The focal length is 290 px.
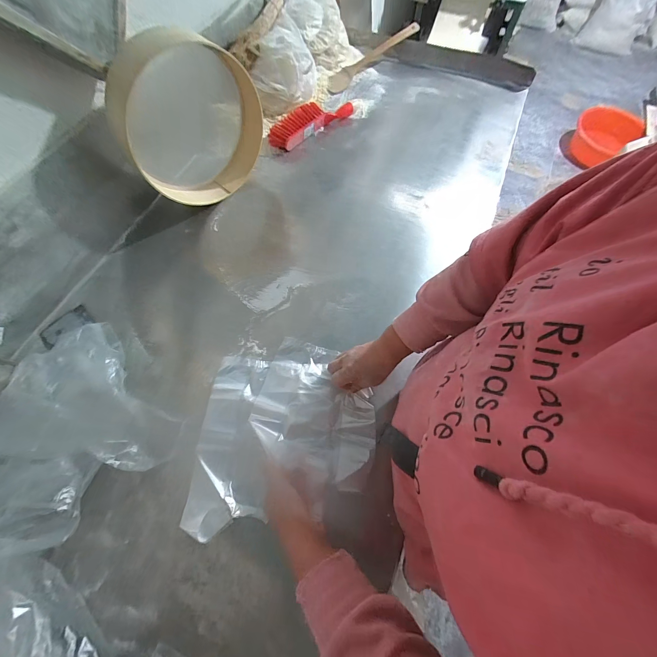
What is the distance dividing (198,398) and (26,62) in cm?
72.6

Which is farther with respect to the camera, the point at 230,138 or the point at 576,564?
the point at 230,138

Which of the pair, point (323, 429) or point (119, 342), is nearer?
point (323, 429)

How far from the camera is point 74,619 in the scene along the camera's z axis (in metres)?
0.408

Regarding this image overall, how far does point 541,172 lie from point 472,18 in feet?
3.639

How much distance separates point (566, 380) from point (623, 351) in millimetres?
32

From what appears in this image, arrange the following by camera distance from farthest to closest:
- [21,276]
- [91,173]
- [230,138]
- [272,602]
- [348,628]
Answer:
[230,138]
[91,173]
[21,276]
[272,602]
[348,628]

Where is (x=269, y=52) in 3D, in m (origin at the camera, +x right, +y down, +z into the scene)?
(-0.157, -0.739, 0.786)

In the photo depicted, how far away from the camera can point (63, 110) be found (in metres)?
0.632

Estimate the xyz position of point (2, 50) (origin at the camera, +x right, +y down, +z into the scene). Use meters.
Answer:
(-0.608, -0.518, 0.548)

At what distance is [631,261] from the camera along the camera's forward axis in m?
0.178

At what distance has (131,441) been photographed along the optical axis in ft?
1.555

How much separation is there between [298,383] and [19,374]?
0.460 meters

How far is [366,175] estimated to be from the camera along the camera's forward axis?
79.5cm

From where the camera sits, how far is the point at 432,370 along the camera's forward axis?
36.3 cm

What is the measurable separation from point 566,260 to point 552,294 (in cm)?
4.1

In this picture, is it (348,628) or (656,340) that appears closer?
(656,340)

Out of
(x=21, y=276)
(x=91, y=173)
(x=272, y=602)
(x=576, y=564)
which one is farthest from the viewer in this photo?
(x=91, y=173)

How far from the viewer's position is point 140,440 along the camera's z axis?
0.478 m

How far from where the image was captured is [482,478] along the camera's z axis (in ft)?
0.616

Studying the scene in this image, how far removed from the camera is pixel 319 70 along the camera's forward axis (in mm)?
958

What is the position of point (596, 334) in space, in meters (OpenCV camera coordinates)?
(0.157, 0.004, 0.172)

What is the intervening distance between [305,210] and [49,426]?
0.663 meters
